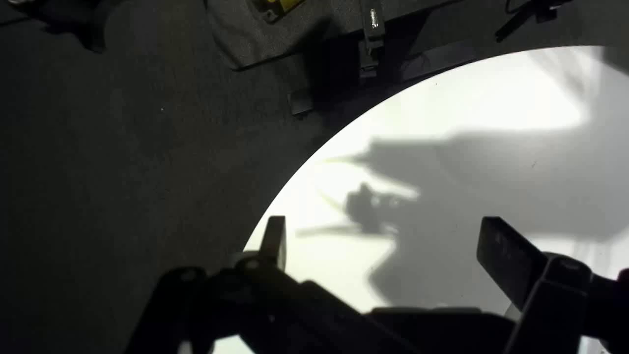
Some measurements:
### Range to the spot at column 121, row 329?
The depth is 138.9 cm.

### depth of the spot at column 356, row 207 relative to the spot at column 386, row 325, how much more
41.6 cm behind.

### Of the spot at column 453, row 139 and the spot at column 311, row 30, which one is farther from the camera?
My answer is the spot at column 453, row 139.

### Compare the depth of the spot at column 606, row 90 and the spot at column 161, row 130; which is closer to the camera?
Looks like the spot at column 606, row 90.

### Estimate the distance that separates the spot at column 386, row 325 and the spot at column 161, row 130.
Close to 136.3 cm.

